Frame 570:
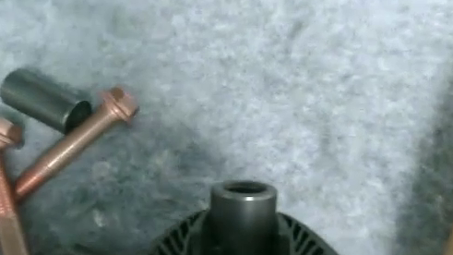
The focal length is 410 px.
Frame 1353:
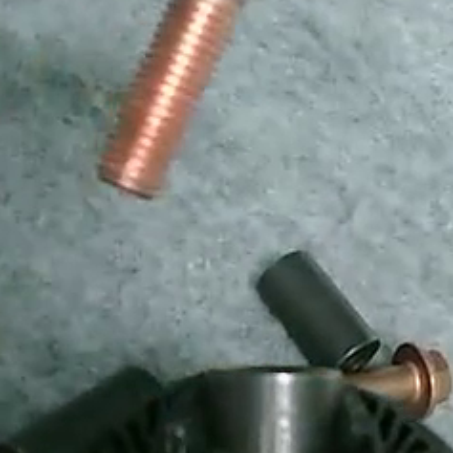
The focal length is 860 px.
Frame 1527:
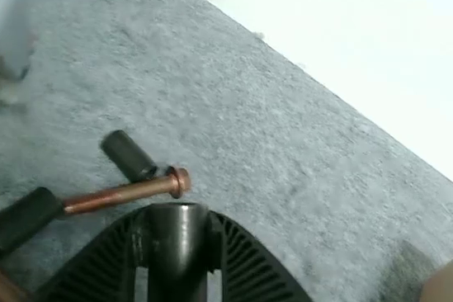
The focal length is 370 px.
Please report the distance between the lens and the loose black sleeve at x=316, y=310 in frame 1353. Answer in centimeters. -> About 22.7 cm from the camera.
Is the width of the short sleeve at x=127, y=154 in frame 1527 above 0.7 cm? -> Yes.
